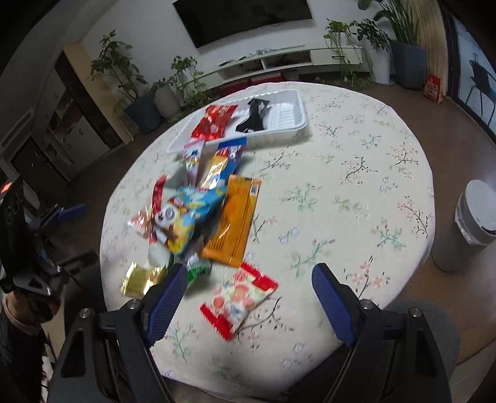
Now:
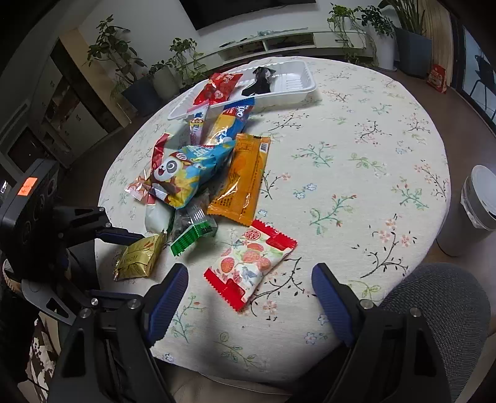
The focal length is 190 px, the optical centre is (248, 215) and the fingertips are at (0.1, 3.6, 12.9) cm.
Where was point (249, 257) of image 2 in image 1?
[236, 296]
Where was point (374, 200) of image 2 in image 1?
[352, 244]
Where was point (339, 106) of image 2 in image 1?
[329, 141]
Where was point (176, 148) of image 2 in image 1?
[174, 189]
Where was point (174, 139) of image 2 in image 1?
[172, 179]
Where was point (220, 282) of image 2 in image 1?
[212, 316]
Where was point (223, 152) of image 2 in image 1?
[216, 198]
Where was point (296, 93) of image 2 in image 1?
[286, 131]
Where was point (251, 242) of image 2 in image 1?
[239, 283]
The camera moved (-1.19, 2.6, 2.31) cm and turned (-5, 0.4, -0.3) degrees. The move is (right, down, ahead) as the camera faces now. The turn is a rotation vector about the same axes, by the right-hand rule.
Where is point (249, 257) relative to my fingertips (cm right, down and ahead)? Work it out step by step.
In image 1: (236, 296)
Lens distortion: too large to triangulate
Depth ≈ 13.3 cm
Right of the camera = (x − centre x) × depth / focal length = (249 − 248) × 13.3 / 190 = 0.1 cm
Down from the camera = (y − centre y) × depth / focal length = (257 − 215) × 13.3 / 190 = 2.9 cm
From the fingertips = (right, down, depth) − fingertips = (0.1, 2.9, 13.3) − (0.1, 3.6, 12.9) = (0.0, -0.7, 0.4) cm
Between the fingers? maybe
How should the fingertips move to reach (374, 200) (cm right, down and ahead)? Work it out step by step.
In image 1: (352, 244)
Lens distortion: too large to triangulate
Depth ≈ 13.6 cm
Right of the camera ≈ 10.7 cm
Down from the camera ≈ -1.3 cm
From the fingertips = (right, down, depth) − fingertips = (10.7, -1.3, 13.6) − (0.1, 3.6, 12.9) = (10.6, -4.9, 0.7) cm
Between the fingers? no
